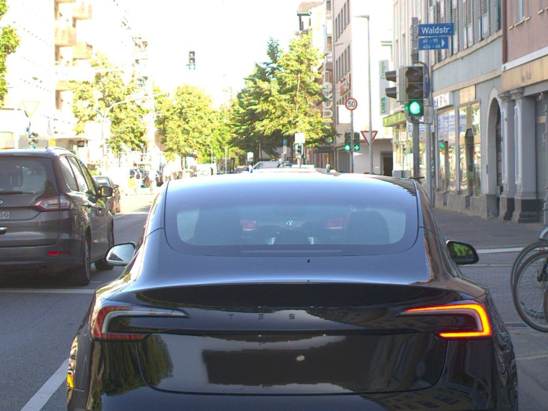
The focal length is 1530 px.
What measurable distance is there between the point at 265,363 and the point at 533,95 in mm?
31855

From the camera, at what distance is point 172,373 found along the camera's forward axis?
5.58 meters

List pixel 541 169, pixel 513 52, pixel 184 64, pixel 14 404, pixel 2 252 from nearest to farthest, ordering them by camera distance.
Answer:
1. pixel 14 404
2. pixel 2 252
3. pixel 541 169
4. pixel 513 52
5. pixel 184 64

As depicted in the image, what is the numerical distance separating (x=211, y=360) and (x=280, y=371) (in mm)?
261

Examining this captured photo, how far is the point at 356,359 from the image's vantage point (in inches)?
221

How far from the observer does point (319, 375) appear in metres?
5.62

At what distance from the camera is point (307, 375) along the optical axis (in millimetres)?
5607

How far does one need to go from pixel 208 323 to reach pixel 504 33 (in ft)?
120

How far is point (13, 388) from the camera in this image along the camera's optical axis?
34.1 feet

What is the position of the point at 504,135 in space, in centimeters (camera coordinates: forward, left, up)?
(4226, -639, 191)

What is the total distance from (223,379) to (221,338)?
36 centimetres

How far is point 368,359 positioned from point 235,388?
1.64ft

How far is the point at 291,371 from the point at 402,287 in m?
0.51

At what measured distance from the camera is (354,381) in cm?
561

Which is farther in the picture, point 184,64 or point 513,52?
point 184,64

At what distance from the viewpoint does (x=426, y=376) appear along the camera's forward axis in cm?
556

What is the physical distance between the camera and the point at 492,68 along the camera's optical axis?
143 ft

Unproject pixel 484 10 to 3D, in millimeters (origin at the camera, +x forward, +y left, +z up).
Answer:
(44328, -6142, 5654)

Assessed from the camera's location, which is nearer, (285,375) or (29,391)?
(285,375)

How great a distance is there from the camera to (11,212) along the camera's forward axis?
17.7 m

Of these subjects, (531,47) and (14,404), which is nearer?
(14,404)

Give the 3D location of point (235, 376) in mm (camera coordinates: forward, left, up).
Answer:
(5551, 139, -618)

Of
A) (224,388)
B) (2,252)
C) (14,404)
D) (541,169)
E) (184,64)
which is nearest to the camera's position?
(224,388)
